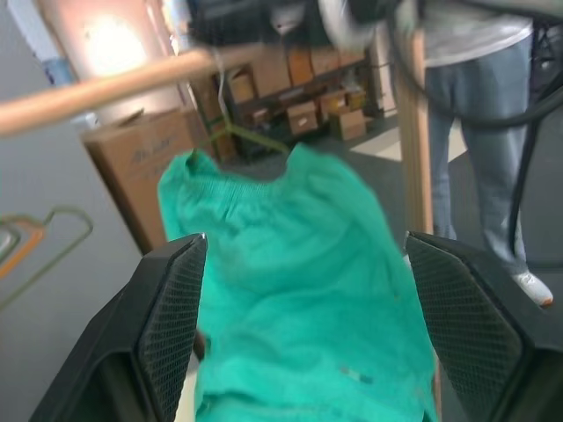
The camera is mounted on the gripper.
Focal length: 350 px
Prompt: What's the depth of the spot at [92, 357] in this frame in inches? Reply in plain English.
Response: Looks like 2.4 inches.

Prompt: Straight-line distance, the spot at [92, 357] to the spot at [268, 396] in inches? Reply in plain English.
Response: Close to 11.0 inches.

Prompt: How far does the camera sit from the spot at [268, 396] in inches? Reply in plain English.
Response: It's 12.0 inches away.

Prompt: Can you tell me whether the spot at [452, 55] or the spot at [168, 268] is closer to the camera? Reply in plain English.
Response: The spot at [168, 268] is nearer the lens.

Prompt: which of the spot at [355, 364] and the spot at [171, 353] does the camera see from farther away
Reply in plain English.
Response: I think the spot at [355, 364].

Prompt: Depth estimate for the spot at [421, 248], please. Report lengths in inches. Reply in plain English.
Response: Somewhere near 3.9 inches.

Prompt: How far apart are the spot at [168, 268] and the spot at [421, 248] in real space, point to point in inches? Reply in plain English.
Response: Estimated: 2.7 inches.

